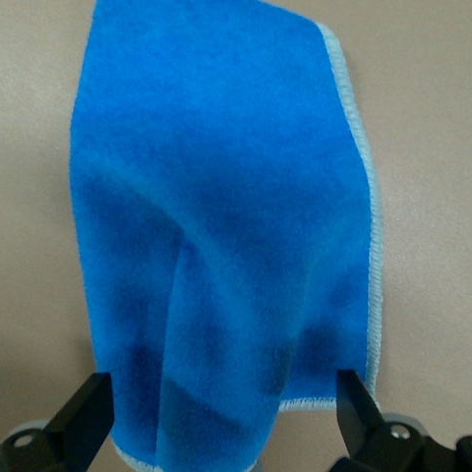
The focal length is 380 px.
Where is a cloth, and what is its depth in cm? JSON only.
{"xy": [225, 201], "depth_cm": 15.0}
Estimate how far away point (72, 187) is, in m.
0.17
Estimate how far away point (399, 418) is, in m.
0.18
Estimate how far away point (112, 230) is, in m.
0.17
